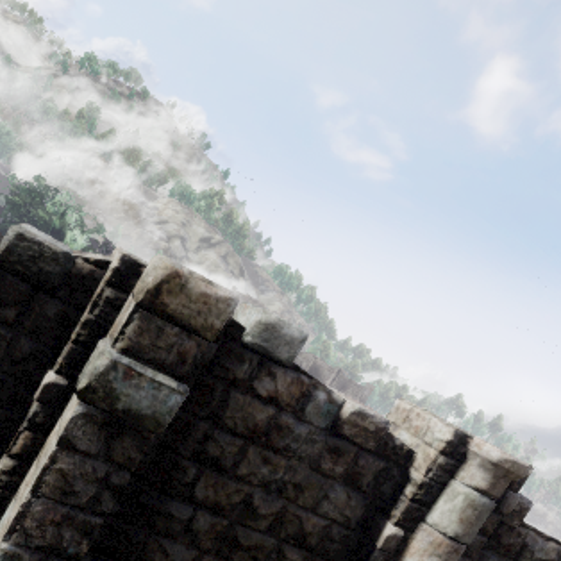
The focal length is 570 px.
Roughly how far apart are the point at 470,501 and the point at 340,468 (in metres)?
1.50

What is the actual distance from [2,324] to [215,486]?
291 cm

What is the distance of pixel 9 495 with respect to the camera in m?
5.22

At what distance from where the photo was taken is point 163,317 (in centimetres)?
482

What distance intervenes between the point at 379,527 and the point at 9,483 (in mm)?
4274

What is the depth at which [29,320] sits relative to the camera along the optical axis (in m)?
5.47

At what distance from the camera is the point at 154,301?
4.76 metres

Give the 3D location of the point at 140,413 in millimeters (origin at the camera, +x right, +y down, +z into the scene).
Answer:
(-1207, 1158, 4686)

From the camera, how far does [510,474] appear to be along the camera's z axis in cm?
663

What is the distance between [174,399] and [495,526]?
467 cm

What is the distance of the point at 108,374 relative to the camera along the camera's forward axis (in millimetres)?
4570

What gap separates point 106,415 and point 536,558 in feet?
20.5

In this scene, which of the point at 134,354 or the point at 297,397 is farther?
the point at 297,397

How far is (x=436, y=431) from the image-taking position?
696 cm

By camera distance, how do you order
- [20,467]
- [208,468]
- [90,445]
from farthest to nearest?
[208,468] → [20,467] → [90,445]

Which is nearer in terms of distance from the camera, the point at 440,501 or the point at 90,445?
the point at 90,445

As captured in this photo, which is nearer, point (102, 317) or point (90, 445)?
point (90, 445)

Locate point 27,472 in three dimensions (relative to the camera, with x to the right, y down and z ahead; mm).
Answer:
(-2542, 1940, 5266)

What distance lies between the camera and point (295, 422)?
6.45 metres

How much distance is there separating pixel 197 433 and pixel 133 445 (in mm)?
1379

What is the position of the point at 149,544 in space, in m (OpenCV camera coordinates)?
(-1.48, 3.01, 6.00)

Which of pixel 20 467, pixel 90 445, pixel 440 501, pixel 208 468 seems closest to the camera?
pixel 90 445

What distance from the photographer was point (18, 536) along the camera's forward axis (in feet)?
14.4
